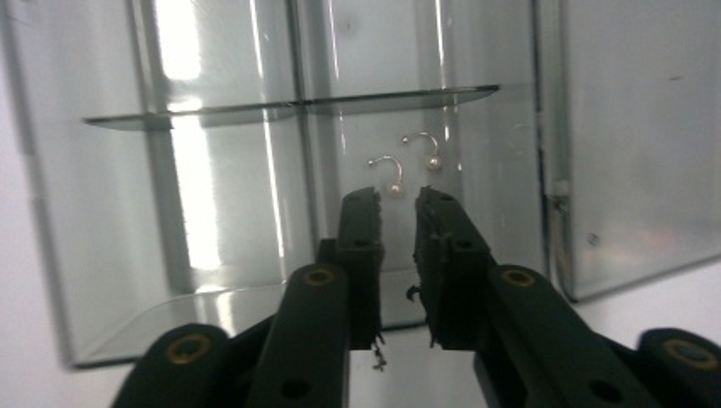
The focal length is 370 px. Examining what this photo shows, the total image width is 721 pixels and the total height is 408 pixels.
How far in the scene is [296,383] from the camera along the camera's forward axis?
0.163ft

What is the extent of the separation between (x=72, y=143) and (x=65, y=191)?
0.055ft

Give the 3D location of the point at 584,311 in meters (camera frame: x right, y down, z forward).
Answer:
(0.090, 0.043, 0.146)

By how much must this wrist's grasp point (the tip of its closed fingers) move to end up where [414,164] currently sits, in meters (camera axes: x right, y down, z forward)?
(0.011, -0.023, 0.020)

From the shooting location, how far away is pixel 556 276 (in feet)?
0.47

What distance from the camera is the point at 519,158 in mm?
136

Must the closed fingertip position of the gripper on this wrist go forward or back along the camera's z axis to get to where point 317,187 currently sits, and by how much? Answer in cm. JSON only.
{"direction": "forward", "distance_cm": 1.9}

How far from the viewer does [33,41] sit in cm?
12.1

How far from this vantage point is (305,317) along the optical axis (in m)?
0.06

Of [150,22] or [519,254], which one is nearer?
[150,22]

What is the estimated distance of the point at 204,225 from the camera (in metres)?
0.13

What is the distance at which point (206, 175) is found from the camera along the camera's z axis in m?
0.13

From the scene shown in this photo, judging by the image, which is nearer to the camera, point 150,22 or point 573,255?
point 150,22

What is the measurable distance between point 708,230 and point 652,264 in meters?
0.03

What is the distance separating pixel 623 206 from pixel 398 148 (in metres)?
0.09

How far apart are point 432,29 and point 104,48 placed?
0.362ft

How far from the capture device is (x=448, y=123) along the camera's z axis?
5.19 inches

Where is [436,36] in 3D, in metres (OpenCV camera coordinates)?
(0.027, -0.059, 0.128)

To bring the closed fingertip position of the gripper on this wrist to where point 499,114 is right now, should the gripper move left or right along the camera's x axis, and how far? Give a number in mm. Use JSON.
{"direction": "right", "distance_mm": 42}

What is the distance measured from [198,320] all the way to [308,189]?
0.208ft

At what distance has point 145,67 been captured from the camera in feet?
0.40

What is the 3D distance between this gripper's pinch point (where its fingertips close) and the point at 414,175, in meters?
0.03

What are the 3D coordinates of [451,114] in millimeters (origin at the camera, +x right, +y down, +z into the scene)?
(33, -32, 131)

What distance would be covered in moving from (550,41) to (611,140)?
1.73 inches
